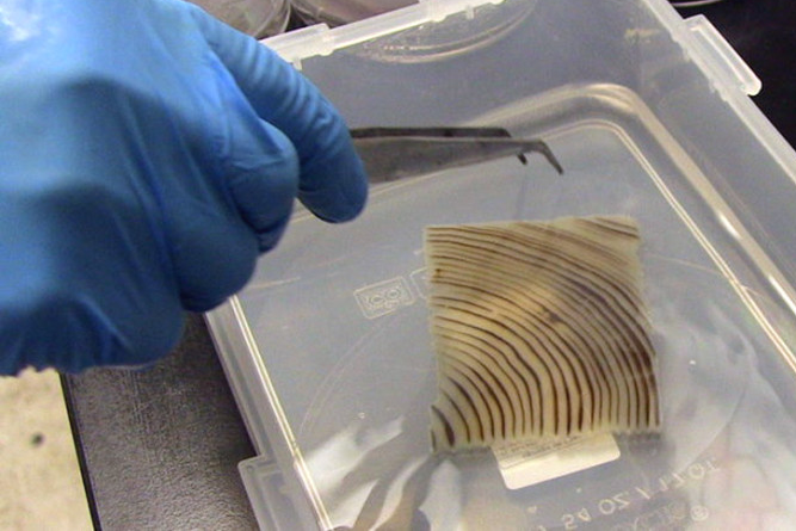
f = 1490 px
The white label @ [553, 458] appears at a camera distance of 16 inches.
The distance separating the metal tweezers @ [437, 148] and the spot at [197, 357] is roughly 4 inches.
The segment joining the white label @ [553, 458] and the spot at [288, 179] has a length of 4 inches.
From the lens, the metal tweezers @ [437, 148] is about 18 inches away.
